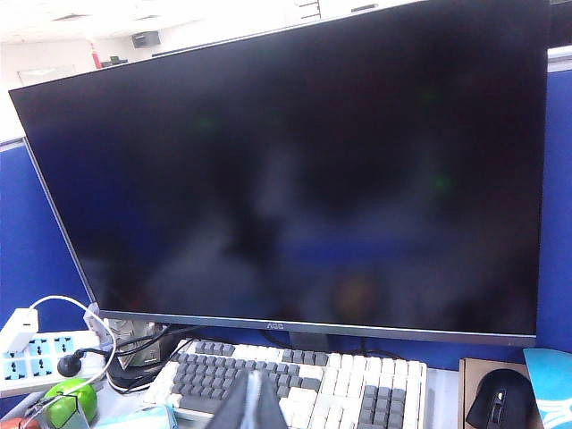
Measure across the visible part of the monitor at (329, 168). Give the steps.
Actual size ≈ 58.9 cm
Edge pixels: (39, 168), (542, 168)
Apparent size = 542 − 39 = 503 px
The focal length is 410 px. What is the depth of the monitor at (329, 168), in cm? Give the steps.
Depth = focal length × actual size ÷ apparent size = 410 × 58.9 ÷ 503 = 48.0 cm
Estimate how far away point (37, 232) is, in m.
0.779
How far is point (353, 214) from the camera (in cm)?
45.0
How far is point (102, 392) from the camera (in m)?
0.726
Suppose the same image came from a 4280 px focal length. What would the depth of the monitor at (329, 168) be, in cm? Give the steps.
Depth = focal length × actual size ÷ apparent size = 4280 × 58.9 ÷ 503 = 501.2 cm
